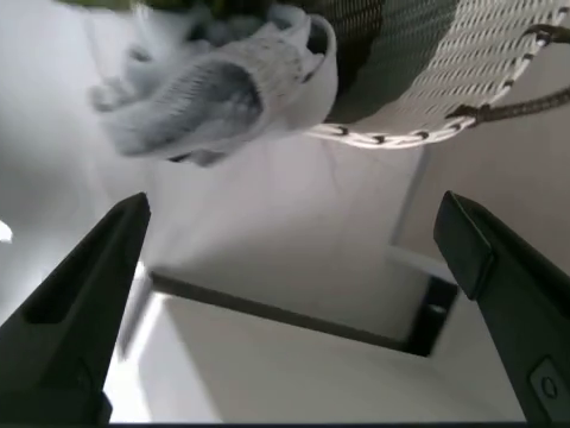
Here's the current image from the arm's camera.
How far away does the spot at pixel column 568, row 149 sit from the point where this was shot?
75cm

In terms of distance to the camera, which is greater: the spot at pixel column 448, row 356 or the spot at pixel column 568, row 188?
the spot at pixel column 448, row 356

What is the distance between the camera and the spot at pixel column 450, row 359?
96cm

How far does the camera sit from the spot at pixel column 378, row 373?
75cm

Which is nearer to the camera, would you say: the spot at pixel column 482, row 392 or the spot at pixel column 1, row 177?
the spot at pixel column 1, row 177

